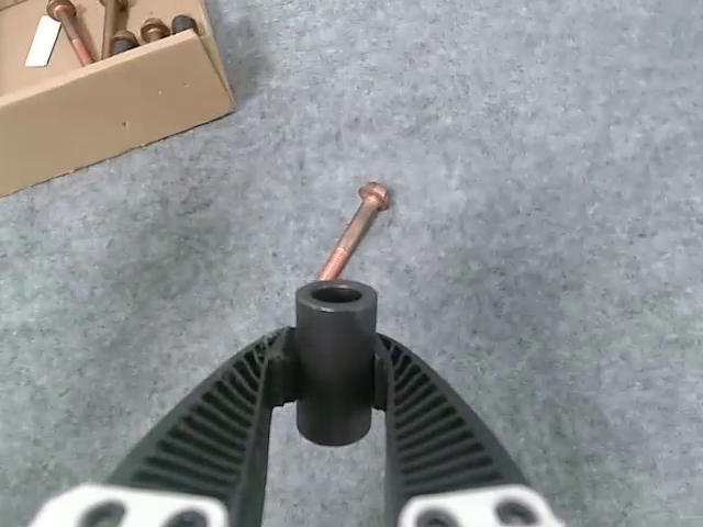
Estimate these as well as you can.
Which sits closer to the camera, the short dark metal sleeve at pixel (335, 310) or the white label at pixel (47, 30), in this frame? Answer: the short dark metal sleeve
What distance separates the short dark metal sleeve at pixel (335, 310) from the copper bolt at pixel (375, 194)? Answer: ~0.186 metres
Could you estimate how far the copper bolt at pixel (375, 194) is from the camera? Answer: ~0.292 metres
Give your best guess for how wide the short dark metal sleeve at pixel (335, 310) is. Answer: ~0.018 metres
